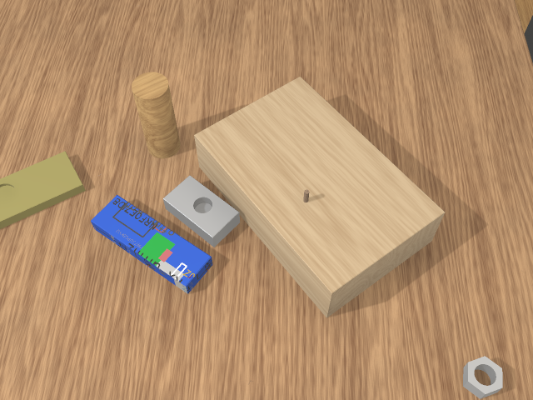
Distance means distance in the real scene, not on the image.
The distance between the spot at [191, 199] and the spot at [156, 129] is 7.2cm.
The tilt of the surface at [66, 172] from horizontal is 0°.
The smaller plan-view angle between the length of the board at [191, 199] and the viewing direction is 49°.
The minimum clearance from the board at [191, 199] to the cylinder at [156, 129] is 4.1cm.
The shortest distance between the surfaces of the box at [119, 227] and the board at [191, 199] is 1.4cm.
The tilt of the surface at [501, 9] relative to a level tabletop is 0°.
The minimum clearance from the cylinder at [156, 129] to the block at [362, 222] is 2.9cm.
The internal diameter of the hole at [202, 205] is 1.7cm.
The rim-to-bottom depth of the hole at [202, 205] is 0.9cm.
